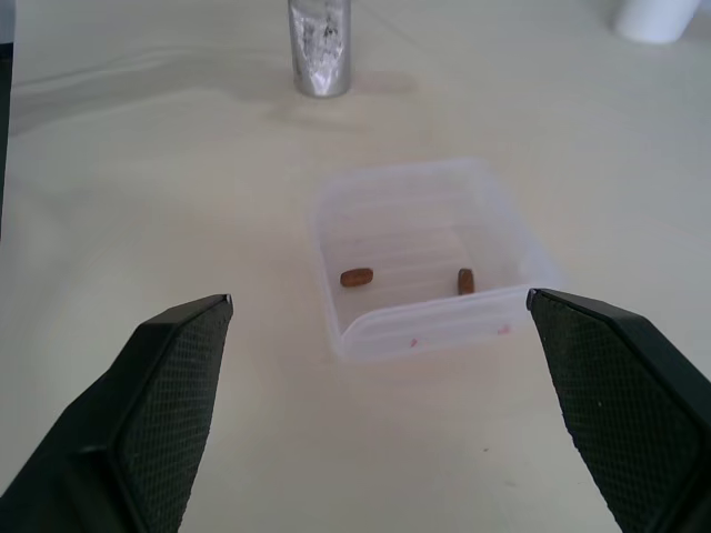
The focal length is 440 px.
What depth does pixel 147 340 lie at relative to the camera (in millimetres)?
70

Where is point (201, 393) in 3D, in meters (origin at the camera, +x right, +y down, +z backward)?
(-0.027, 0.025, -0.082)

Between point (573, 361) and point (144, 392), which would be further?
point (573, 361)

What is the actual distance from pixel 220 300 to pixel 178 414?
31 mm

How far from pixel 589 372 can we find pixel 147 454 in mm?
74

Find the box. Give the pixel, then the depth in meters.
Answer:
(429, 255), 0.267 meters

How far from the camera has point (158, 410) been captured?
64 mm

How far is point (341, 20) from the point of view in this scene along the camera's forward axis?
0.358 m

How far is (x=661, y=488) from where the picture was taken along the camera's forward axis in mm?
61

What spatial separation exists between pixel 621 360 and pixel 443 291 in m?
0.178

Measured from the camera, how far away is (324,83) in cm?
39.1

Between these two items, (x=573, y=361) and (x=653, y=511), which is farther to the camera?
(x=573, y=361)

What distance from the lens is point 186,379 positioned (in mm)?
74

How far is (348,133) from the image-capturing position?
36.3 centimetres

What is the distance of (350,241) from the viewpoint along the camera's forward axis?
274 millimetres

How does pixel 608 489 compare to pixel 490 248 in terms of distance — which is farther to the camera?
pixel 490 248

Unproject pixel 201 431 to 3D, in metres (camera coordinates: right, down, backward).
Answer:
(-0.027, 0.032, -0.081)
